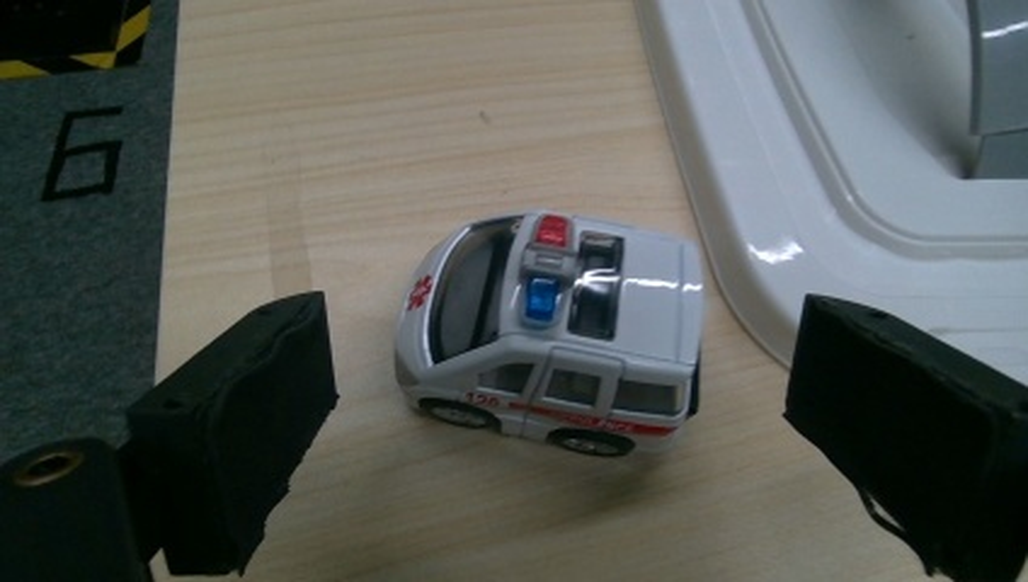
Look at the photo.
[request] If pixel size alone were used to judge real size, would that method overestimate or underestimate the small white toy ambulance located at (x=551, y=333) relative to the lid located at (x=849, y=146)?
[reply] overestimate
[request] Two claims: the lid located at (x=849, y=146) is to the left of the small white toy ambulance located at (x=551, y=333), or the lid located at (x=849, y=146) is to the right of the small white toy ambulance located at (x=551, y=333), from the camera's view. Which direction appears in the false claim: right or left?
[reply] left
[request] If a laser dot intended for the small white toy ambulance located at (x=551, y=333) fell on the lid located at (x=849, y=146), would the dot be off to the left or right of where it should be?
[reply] right
